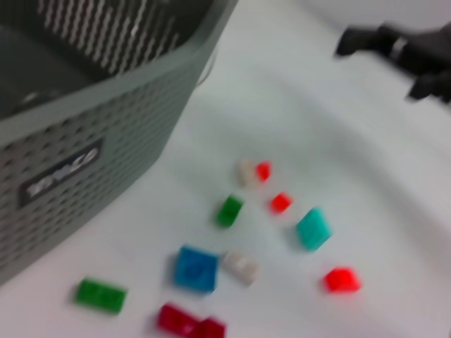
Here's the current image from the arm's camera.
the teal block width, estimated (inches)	1.4
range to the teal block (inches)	16.1
